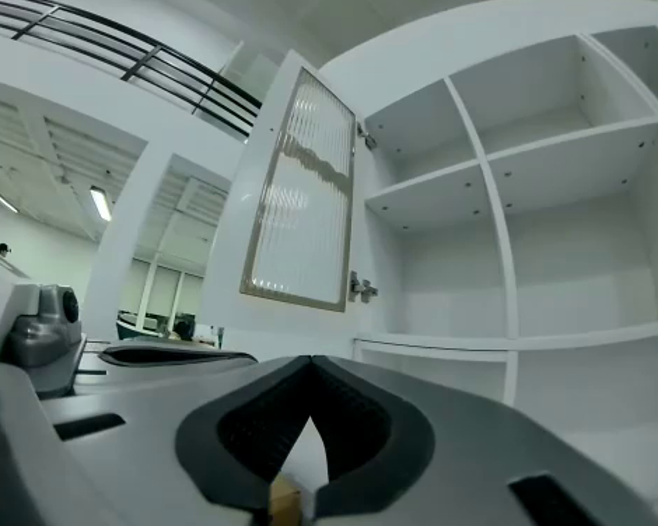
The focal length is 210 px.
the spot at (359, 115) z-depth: 56 centimetres.
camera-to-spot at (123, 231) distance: 98 centimetres.
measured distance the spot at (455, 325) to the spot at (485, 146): 55 centimetres.
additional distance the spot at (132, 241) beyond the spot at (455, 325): 53 centimetres.
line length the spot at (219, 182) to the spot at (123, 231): 87 centimetres.
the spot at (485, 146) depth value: 53 centimetres.
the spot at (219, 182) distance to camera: 161 centimetres.
